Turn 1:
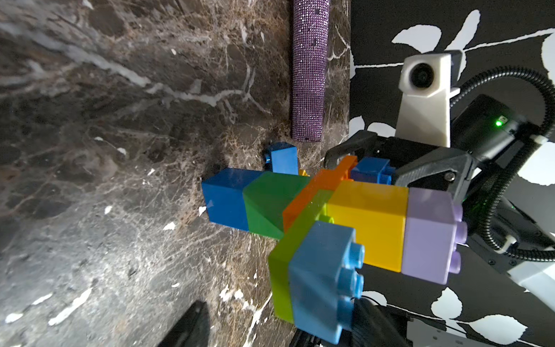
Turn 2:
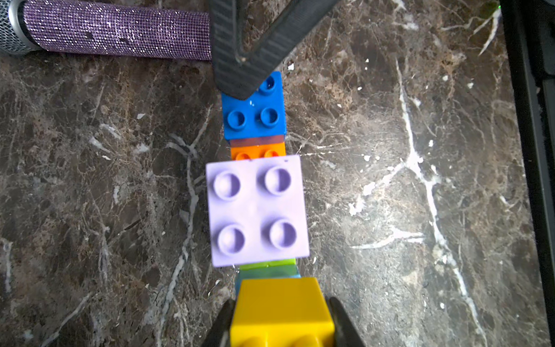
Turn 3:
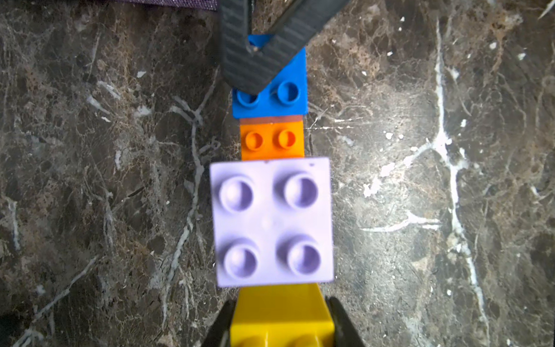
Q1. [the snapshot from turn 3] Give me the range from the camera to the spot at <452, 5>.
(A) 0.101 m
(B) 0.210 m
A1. (B)

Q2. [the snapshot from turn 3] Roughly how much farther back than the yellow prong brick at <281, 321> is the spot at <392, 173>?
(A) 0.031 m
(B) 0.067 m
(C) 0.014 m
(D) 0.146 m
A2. (D)

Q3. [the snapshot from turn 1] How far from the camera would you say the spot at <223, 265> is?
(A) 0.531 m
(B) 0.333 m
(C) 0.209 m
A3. (C)

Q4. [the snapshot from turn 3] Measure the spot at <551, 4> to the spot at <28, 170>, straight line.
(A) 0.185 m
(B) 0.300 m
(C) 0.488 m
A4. (C)

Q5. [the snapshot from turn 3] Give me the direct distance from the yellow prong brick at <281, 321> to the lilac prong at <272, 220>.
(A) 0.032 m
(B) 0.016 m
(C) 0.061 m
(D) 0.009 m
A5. (A)

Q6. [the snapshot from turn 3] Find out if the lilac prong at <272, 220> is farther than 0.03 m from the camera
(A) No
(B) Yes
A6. (B)

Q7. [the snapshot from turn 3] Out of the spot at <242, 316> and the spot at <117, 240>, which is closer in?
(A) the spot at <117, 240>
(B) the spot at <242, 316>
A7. (B)

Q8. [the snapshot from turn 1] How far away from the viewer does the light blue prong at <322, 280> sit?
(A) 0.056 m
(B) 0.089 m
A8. (B)

